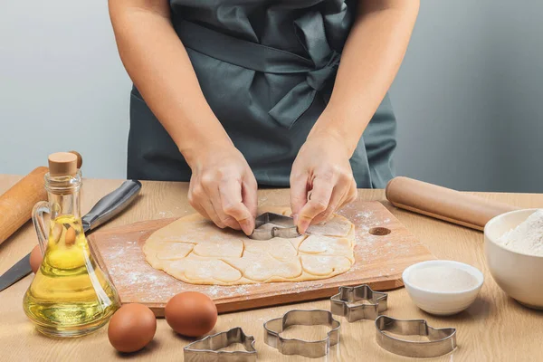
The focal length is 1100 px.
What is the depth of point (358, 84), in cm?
156.6
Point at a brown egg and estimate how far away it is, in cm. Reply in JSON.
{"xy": [191, 313], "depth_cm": 115.3}
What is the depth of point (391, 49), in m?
1.601
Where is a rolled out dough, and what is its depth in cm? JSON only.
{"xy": [248, 254], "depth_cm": 135.1}
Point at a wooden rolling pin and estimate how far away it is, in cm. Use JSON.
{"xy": [443, 203], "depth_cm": 148.4}
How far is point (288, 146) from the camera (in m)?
1.663
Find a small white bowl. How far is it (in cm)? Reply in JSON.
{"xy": [442, 297], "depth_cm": 118.9}
